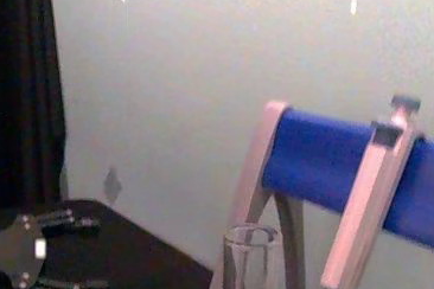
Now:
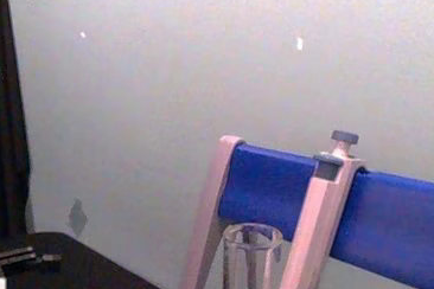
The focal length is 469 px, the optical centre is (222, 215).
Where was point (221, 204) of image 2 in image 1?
[265, 173]
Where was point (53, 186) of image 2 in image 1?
[89, 153]
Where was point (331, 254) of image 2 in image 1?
[384, 226]
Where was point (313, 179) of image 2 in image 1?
[369, 147]
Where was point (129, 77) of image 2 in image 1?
[169, 42]
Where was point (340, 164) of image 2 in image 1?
[400, 131]
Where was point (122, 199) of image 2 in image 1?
[159, 167]
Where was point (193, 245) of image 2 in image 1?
[236, 214]
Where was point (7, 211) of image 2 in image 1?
[43, 177]
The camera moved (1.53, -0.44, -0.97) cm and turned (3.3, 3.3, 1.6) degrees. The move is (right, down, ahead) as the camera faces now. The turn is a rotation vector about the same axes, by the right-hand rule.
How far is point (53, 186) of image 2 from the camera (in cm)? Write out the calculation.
Same point in image 1: (89, 153)
Lens distortion: small
Without the rotation = (89, 153) rotated by (-3.3, -3.3, -1.6) degrees = (59, 184)
Parallax in x = 59 − 53 = 6 px, too small to triangulate
Depth by eye ≈ 93.5 cm
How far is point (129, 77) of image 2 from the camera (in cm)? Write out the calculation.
Same point in image 1: (169, 42)
Lens distortion: small
Without the rotation = (169, 42) rotated by (-3.3, -3.3, -1.6) degrees = (138, 73)
Parallax in x = 138 − 129 = 9 px, too small to triangulate
Depth by eye ≈ 68.9 cm
